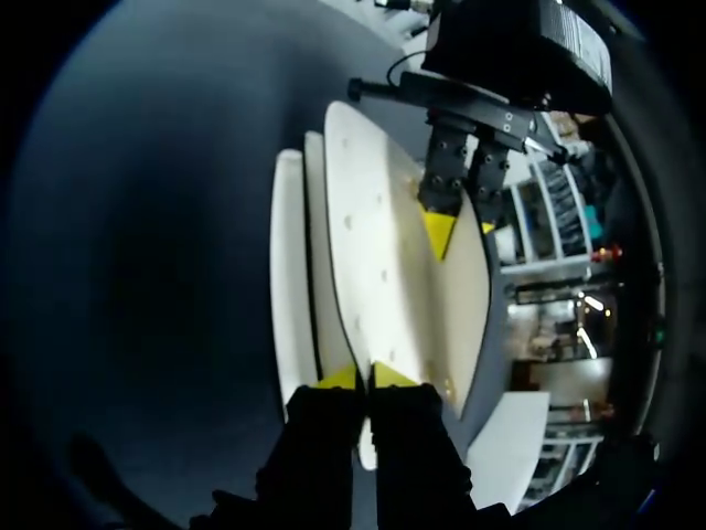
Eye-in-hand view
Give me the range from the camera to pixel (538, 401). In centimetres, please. 42.1 cm
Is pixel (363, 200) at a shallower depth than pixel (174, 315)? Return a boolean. False
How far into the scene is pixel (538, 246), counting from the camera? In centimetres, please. 217.4 cm
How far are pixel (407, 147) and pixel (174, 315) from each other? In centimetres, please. 31.2 cm
